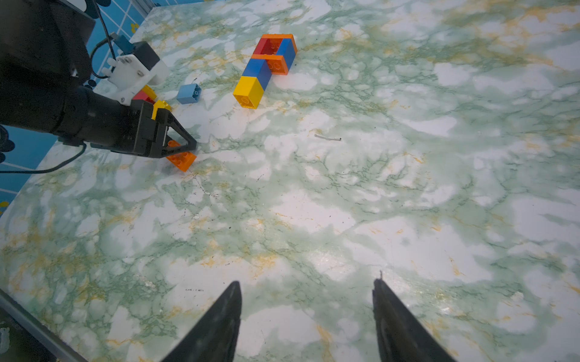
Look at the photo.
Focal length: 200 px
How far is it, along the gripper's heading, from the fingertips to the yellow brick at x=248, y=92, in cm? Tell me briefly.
Close to 29.6 centimetres.
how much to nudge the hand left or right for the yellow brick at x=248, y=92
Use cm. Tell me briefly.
That's 9.5 centimetres to the left.
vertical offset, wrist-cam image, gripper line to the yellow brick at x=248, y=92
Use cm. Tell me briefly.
The yellow brick at x=248, y=92 is 5.6 centimetres up.
